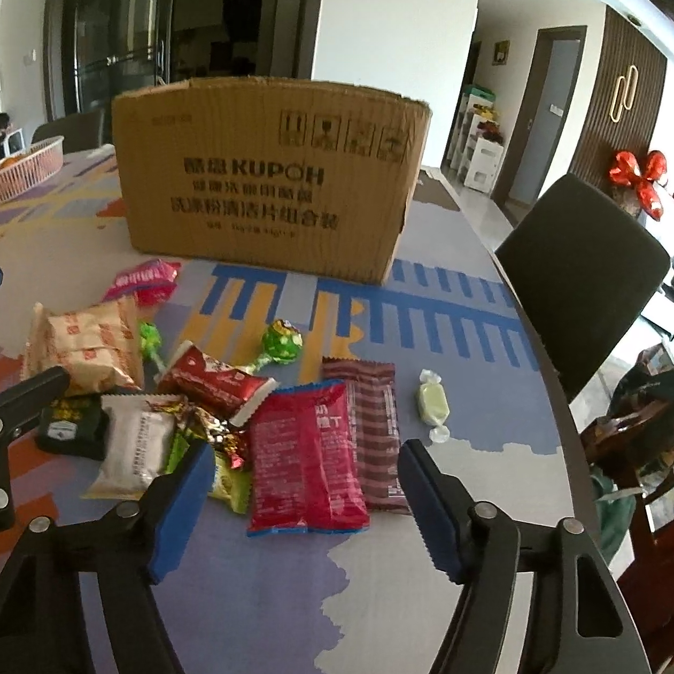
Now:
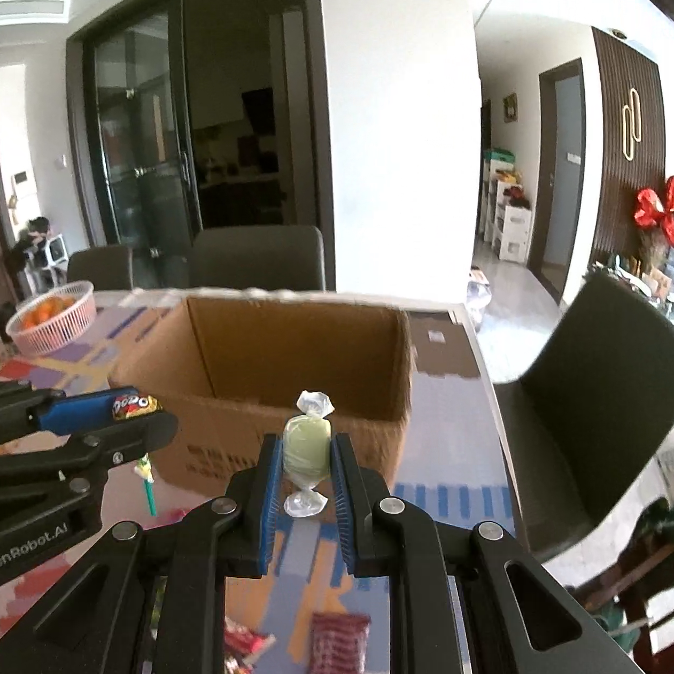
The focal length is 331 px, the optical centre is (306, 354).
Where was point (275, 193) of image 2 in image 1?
hidden
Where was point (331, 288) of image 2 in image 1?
hidden
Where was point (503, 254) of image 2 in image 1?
[468, 182]
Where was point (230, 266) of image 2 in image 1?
hidden
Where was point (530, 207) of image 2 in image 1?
[503, 143]
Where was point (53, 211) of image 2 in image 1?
[15, 109]
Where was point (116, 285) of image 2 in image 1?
[82, 147]
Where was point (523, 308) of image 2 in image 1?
[483, 230]
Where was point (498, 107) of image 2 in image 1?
[489, 49]
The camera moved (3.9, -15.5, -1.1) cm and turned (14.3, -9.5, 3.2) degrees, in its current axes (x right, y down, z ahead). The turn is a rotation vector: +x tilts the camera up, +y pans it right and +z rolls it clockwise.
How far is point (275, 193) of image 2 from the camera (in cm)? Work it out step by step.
Same point in image 1: hidden, so can't triangulate
Estimated depth: about 310.6 cm
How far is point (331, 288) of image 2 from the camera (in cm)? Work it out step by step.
Same point in image 1: hidden, so can't triangulate
Estimated depth: about 149.2 cm
